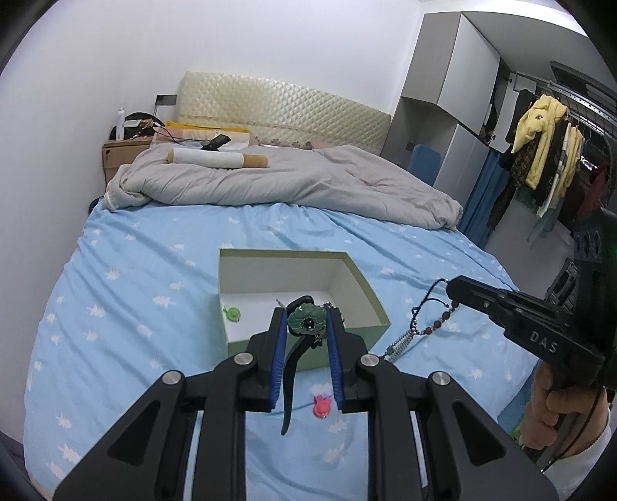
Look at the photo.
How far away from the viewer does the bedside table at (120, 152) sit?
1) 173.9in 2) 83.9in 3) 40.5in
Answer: 3
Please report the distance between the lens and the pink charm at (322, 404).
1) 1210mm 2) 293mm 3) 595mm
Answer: 2
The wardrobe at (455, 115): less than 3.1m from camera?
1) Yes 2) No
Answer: 1
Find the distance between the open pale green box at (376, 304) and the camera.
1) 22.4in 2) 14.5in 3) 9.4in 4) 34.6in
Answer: 2
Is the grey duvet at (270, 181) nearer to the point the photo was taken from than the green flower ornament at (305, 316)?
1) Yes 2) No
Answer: 2
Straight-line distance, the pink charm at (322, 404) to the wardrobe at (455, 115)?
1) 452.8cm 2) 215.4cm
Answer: 2
